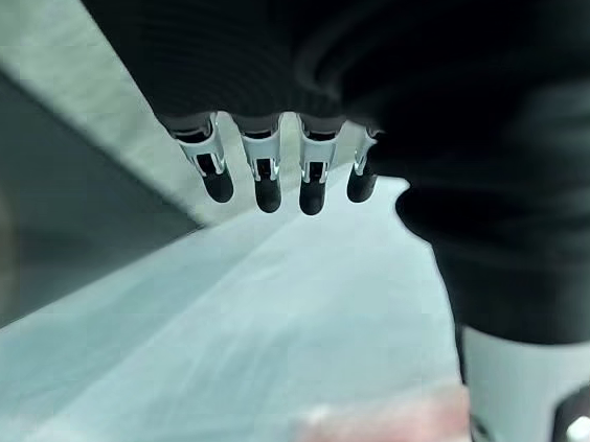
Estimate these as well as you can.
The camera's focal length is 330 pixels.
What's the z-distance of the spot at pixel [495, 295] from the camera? 5.2 cm
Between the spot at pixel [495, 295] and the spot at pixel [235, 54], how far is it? 6.6 cm
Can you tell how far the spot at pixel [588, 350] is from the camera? 4.7 cm
